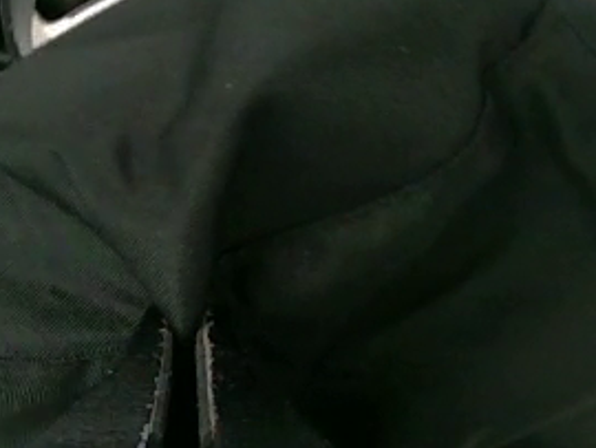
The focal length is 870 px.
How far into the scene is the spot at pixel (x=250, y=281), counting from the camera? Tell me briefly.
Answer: Estimated at 16.1 cm.
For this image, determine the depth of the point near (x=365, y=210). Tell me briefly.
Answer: Looks like 17.1 cm.
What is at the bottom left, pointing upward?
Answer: Two dark gripper jaws with worn edges
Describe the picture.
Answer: A close-up of a gripper's jaws against dark, creased fabric that fills most of the view.
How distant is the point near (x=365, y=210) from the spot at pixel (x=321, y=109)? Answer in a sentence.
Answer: My estimate is 2.1 cm.
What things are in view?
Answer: Dark fabric, a pair of gripper jaws, and part of a pale and black object at the top left corner.
